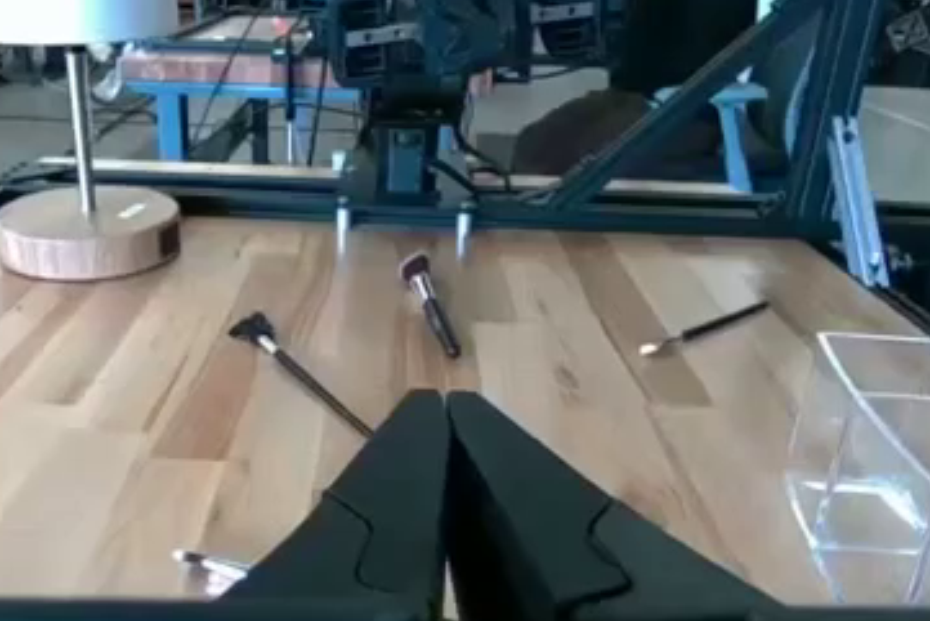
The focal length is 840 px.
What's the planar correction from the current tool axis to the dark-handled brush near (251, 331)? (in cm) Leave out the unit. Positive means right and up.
-9.4, -14.9
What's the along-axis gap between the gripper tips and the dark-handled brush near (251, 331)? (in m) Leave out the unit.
0.395
